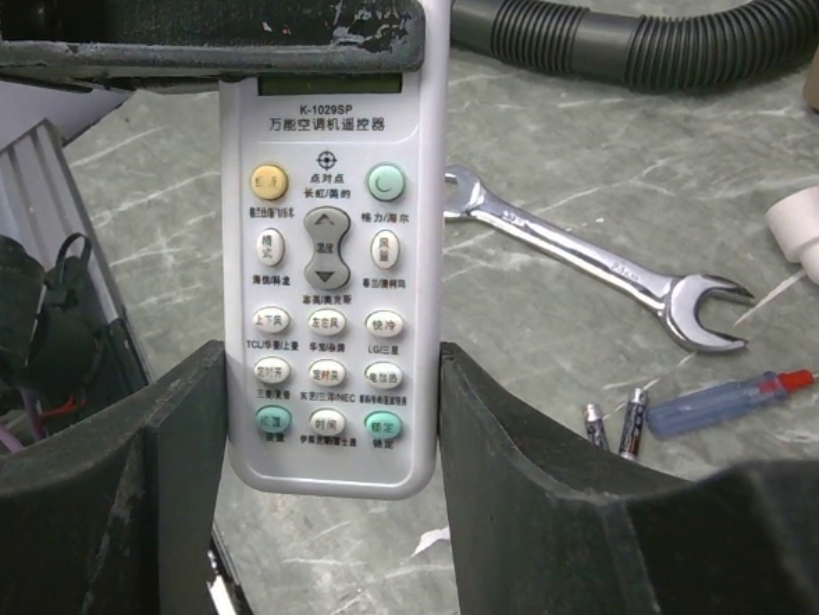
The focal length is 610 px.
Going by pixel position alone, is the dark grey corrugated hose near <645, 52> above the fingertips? Yep.
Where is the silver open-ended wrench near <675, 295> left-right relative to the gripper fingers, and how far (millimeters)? Right: 194 mm.
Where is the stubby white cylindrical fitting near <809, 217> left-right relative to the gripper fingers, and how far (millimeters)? Right: 252 mm.
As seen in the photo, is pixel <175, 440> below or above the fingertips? Below.
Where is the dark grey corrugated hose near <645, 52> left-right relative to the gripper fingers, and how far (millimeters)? Right: 199 mm.
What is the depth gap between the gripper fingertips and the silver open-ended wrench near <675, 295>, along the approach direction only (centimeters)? 14.0 cm.
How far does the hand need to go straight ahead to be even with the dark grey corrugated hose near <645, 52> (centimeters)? 29.3 cm.
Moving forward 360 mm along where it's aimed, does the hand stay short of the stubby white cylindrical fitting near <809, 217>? Nope.
